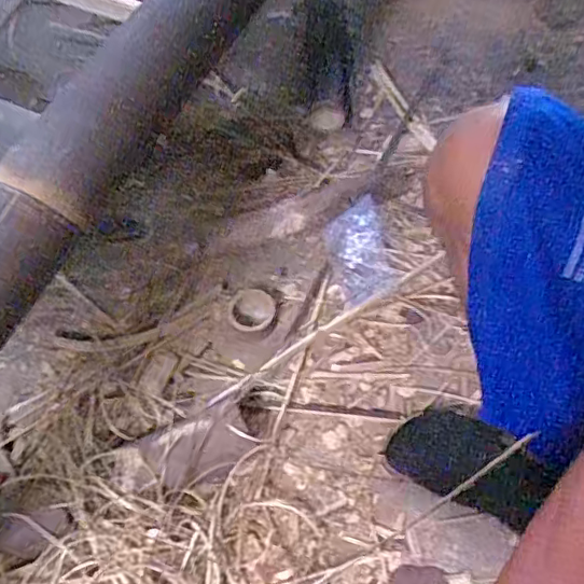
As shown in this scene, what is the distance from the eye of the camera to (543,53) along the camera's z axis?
0.950 m

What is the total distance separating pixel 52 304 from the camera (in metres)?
0.824

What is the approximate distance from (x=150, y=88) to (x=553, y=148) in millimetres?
718

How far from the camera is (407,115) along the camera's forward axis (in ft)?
3.001

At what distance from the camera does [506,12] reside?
3.337 ft

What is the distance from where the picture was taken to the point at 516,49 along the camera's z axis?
920mm

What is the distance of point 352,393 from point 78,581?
0.363 metres

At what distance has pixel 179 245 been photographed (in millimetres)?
839

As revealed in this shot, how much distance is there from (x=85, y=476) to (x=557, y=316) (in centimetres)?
51.3

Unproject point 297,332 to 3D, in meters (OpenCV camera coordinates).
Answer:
(0.008, 0.053, 0.781)

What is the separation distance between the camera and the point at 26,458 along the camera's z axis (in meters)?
0.717

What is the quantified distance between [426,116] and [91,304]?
0.570 meters

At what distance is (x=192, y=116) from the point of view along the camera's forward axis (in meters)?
0.919

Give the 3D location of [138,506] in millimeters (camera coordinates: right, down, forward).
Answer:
(-166, 232, 647)

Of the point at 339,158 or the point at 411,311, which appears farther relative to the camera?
the point at 339,158

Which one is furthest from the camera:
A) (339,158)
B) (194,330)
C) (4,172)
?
(339,158)

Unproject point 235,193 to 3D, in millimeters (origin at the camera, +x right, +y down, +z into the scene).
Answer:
(-82, -143, 867)

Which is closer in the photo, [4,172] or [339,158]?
[4,172]

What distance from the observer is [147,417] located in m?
0.737

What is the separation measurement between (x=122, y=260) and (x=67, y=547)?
0.378 meters

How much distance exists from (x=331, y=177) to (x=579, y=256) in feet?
1.624

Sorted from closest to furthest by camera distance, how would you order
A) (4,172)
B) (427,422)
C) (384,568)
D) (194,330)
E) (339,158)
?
(4,172) < (384,568) < (427,422) < (194,330) < (339,158)

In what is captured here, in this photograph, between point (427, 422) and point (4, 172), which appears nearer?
point (4, 172)
